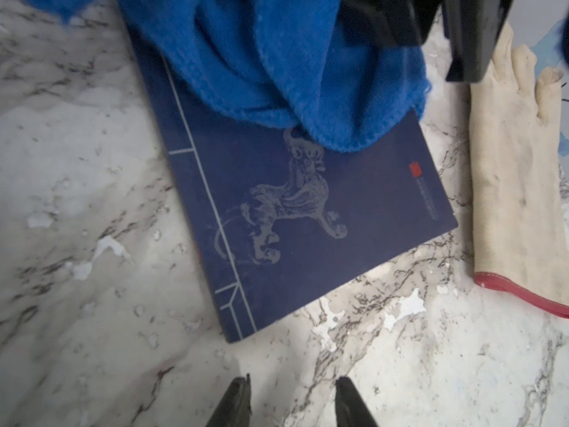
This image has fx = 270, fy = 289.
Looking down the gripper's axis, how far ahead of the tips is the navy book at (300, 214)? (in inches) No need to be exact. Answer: Roughly 2 inches.
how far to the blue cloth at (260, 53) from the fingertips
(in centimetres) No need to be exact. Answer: Roughly 11 centimetres.
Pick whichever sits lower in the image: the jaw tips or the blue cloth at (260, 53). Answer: The jaw tips.
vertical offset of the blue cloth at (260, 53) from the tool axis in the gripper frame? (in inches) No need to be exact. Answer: Up 4 inches.
